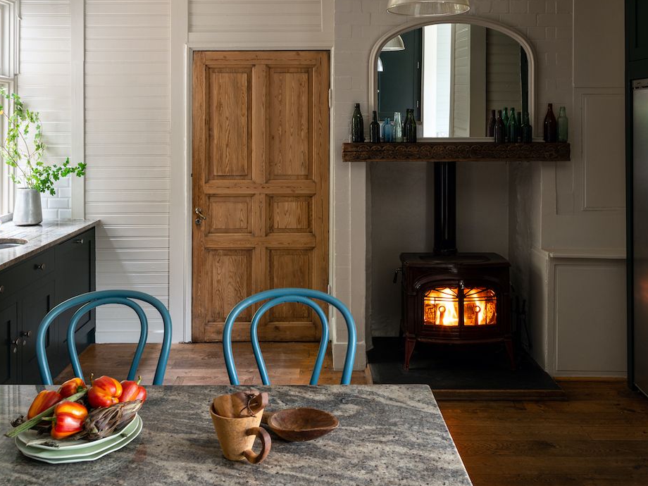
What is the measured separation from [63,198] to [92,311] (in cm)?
85

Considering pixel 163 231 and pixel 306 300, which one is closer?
pixel 306 300

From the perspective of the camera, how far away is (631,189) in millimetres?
4522

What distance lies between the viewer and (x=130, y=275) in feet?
19.3

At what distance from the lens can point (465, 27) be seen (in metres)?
5.01

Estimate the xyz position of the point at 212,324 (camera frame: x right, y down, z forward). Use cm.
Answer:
(-83, 60, 591)

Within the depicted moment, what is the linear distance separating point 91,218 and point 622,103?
3.73m

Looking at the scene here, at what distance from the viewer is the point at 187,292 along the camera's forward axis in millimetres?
5877

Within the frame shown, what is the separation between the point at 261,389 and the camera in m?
2.19

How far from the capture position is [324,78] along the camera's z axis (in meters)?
5.74

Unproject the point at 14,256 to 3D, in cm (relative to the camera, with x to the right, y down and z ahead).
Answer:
(-156, 7, 401)

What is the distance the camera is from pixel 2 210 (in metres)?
5.55

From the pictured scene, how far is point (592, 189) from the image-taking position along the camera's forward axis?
4.97 metres

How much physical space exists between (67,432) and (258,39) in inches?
174

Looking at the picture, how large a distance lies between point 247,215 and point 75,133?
4.47ft

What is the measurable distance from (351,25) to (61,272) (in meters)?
2.37

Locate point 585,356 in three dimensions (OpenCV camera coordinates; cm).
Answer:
(162, 70, 491)

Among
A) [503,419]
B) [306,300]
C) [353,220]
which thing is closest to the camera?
[306,300]

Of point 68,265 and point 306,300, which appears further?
point 68,265

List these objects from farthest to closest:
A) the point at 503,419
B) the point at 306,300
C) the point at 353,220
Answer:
1. the point at 353,220
2. the point at 503,419
3. the point at 306,300

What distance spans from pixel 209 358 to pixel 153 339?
0.65 meters

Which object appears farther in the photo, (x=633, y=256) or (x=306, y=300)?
(x=633, y=256)

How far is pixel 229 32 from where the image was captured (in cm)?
570
